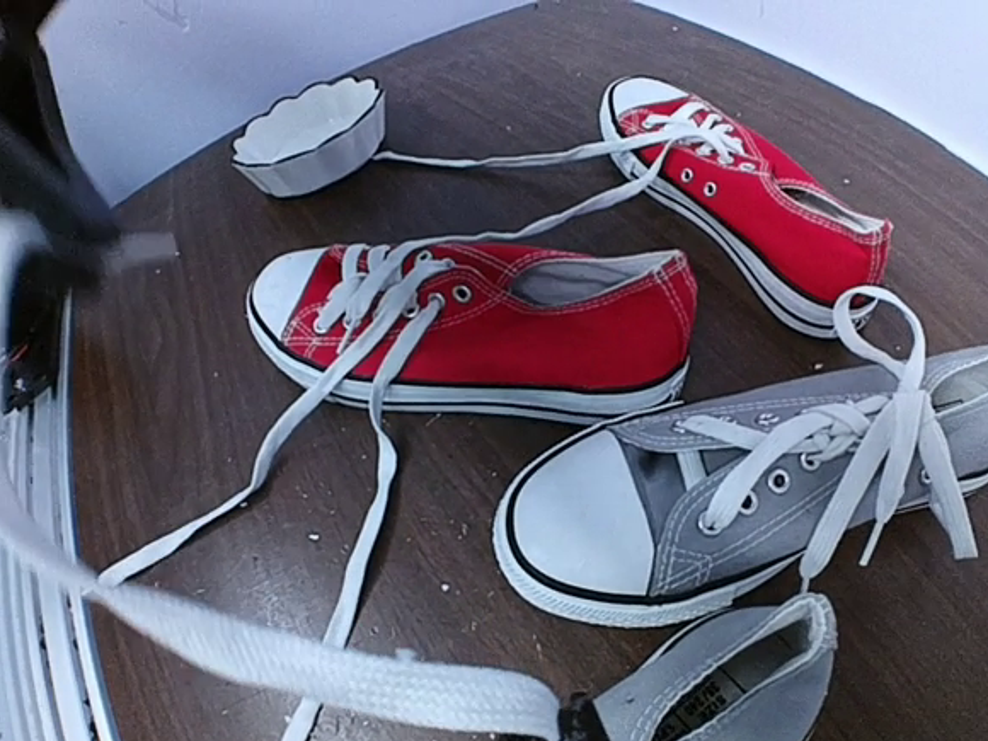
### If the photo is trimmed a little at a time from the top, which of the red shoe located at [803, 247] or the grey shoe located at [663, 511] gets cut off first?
the red shoe

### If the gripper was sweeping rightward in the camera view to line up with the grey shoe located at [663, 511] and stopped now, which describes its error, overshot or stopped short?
stopped short

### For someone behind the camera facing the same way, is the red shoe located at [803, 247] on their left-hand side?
no

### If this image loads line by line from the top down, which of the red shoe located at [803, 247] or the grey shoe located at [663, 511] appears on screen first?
the red shoe

